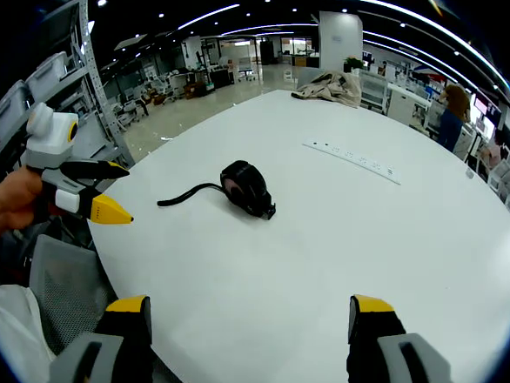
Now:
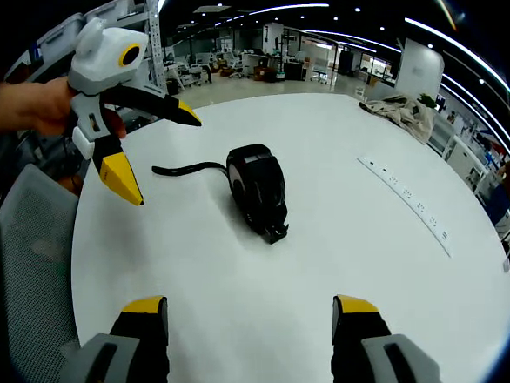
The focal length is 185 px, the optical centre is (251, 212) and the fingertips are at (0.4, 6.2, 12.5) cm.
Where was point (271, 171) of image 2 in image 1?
[254, 175]
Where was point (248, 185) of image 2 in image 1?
[244, 188]
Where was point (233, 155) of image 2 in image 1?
[225, 173]
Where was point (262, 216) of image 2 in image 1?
[257, 204]
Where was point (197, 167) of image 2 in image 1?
[193, 191]
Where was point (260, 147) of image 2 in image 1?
[241, 162]
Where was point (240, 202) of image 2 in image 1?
[239, 202]
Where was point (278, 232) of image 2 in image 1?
[270, 210]
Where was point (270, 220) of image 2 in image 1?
[263, 205]
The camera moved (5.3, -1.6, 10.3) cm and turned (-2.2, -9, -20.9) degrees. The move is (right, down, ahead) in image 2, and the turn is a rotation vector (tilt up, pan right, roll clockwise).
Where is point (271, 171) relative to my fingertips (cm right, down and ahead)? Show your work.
Same point in image 1: (254, 175)
Lens distortion: small
Corrected for the turn = (254, 175) rotated by (2.2, 9, 20.9) degrees = (298, 176)
Parallax in x = 298 - 271 = 27 px
Pixels from centre = 298 - 251 = 47 px
Depth = (focal length × move right - pixels from centre × move ahead) / parallax = (185 × 5.3 - 47 × 10.3) / 27 = (980.5 - 484.1) / 27 = 496.4 / 27 = 18.4 cm
Right of the camera = (x - centre x) × depth / focal length = (271 - 251) × 18.4 / 185 = 2.0 cm
Down from the camera = (y - centre y) × depth / focal length = (171 - 212) × 18.4 / 185 = -4.1 cm
Offset = (right, down, depth) - fingertips = (2.0, -4.1, 18.4) - (0.4, 6.2, 12.5) = (1.6, -10.3, 5.9) cm
Would closing now pinch that exact spot? no
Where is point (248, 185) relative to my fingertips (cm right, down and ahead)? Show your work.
Same point in image 1: (244, 188)
Lens distortion: small
Corrected for the turn = (244, 188) rotated by (2.2, 9, 20.9) degrees = (283, 185)
Parallax in x = 283 - 248 = 35 px
Pixels from centre = 283 - 251 = 32 px
Depth = (focal length × move right - pixels from centre × move ahead) / parallax = (185 × 5.3 - 32 × 10.3) / 35 = (980.5 - 329.6) / 35 = 650.9 / 35 = 18.6 cm
Right of the camera = (x - centre x) × depth / focal length = (248 - 251) × 18.6 / 185 = -0.3 cm
Down from the camera = (y - centre y) × depth / focal length = (185 - 212) × 18.6 / 185 = -2.7 cm
Offset = (right, down, depth) - fingertips = (-0.3, -2.7, 18.6) - (0.4, 6.2, 12.5) = (-0.7, -8.9, 6.1) cm
Would closing now pinch that exact spot? no
